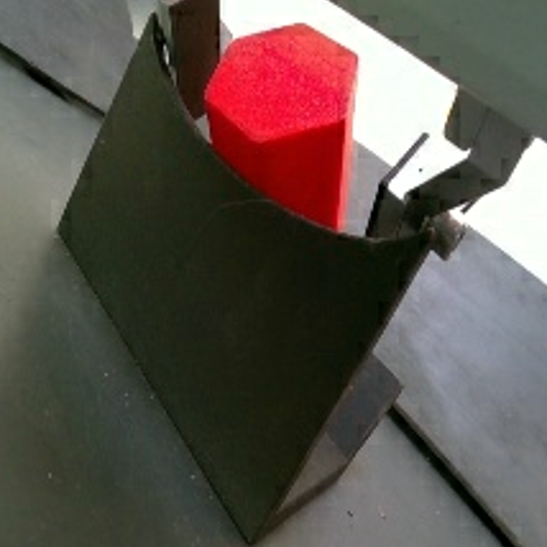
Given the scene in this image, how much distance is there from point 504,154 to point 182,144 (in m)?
0.091

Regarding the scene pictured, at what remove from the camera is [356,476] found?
183mm

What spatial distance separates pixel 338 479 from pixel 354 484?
0.011m

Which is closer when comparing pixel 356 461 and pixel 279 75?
pixel 279 75

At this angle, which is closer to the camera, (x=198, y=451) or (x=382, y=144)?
(x=198, y=451)

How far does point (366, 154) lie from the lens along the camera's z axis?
0.478 m

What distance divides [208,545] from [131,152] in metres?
0.101

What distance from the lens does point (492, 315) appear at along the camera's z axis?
0.362 m

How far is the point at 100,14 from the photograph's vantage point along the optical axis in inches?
14.68

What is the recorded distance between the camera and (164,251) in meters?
0.129

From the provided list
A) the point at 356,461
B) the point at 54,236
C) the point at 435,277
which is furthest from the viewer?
the point at 435,277

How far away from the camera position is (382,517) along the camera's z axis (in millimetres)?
170

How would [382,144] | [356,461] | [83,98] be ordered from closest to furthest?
1. [356,461]
2. [83,98]
3. [382,144]

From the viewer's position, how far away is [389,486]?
202 millimetres

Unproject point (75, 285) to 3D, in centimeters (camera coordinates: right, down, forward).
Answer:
(-6.9, 0.3, 13.5)

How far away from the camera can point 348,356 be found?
0.326 ft

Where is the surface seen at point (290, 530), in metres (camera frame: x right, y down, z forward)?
(0.005, 0.057, 0.120)

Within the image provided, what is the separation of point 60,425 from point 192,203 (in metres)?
0.062

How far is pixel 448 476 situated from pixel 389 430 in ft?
0.164

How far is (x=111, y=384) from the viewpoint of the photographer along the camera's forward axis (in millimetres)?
111

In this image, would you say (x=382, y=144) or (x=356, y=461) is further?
(x=382, y=144)

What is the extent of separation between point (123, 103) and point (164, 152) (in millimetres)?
29

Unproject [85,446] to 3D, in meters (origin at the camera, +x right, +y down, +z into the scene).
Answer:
(-0.043, 0.030, 0.089)
